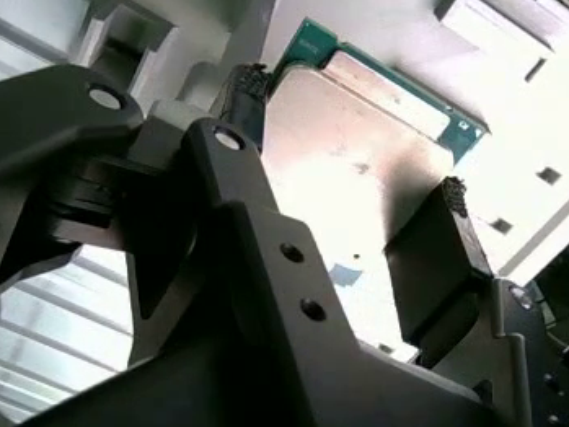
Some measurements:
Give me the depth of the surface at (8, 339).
It's 447 millimeters away.
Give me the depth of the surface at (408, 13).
It's 314 millimeters away.
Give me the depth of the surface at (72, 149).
It's 98 millimeters away.
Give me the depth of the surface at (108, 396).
It's 68 millimeters away.
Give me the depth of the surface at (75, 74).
It's 111 millimeters away.
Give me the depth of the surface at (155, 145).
It's 114 millimeters away.
